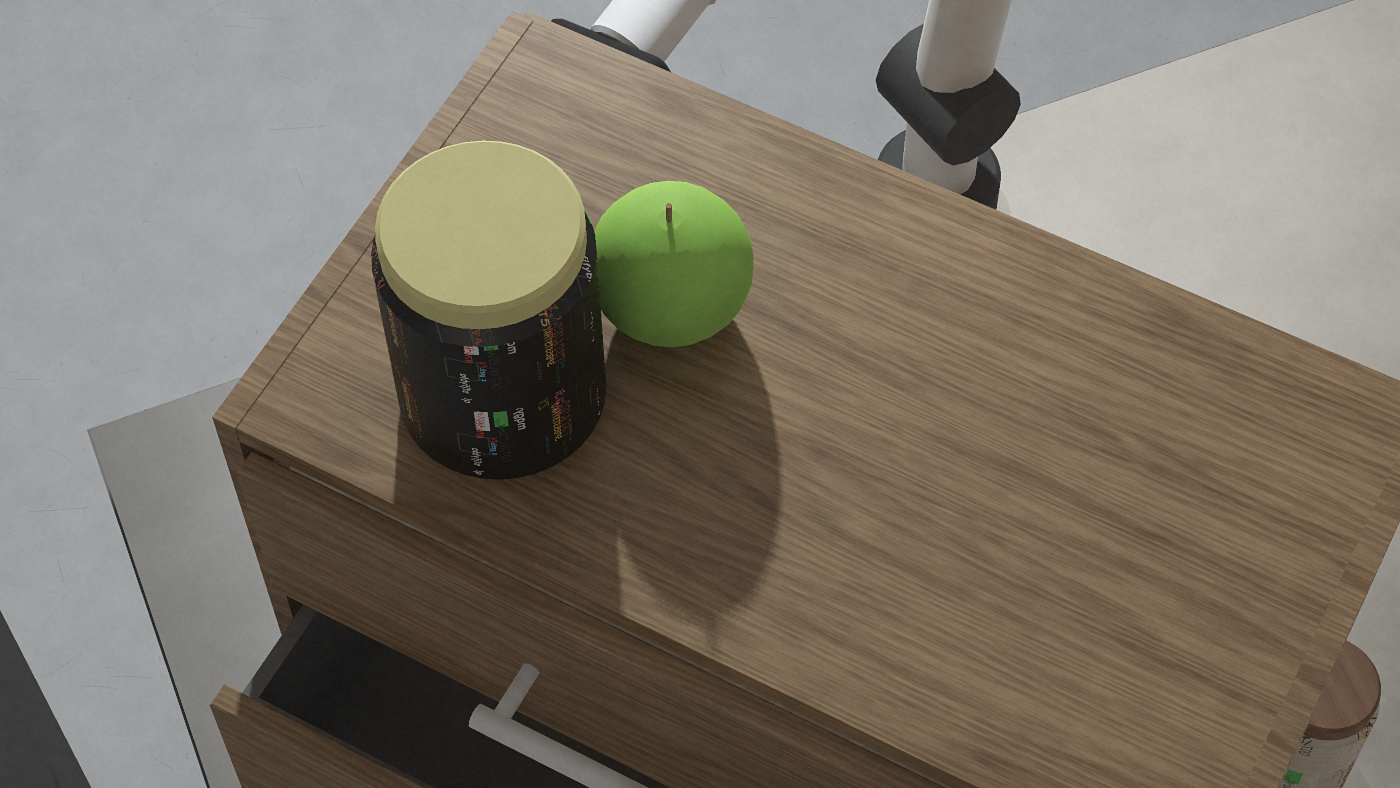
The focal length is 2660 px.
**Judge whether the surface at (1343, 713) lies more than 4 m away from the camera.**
No.

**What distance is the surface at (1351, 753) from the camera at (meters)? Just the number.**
1.64

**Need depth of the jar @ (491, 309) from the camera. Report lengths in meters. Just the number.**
1.00

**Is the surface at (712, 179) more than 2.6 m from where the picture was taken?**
No.

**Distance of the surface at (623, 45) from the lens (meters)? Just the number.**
1.62

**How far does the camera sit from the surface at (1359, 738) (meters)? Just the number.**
1.62

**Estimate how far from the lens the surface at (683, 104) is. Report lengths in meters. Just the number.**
1.21

